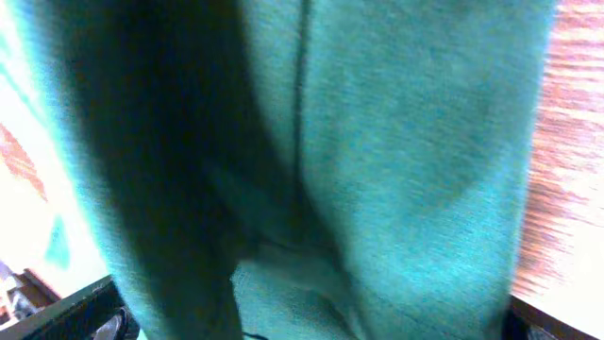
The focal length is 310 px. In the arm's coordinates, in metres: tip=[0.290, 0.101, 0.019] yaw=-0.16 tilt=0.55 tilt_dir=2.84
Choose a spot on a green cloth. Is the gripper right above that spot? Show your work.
Green cloth: at (344, 128)
Where the gripper would land: (343, 231)
Offset right in the image ≈ 0.004 m
Offset up in the image ≈ 0.044 m
Image right, in the arm's axes = (cos(yaw), sin(yaw)) = (cos(-0.16), sin(-0.16)) = (0.987, -0.159)
Image up, in the arm's axes = (-sin(yaw), cos(yaw)) = (0.159, 0.987)
Move = offset right × image right + offset up × image up = 0.004 × (0.987, -0.159) + 0.044 × (0.159, 0.987) = (0.011, 0.043) m
New position = tip + move = (0.290, 0.101) + (0.011, 0.043) = (0.301, 0.144) m
Length of the move = √(0.011² + 0.043²) = 0.044 m
Lined up (within 0.02 m)? 0.044 ≥ 0.02, so no
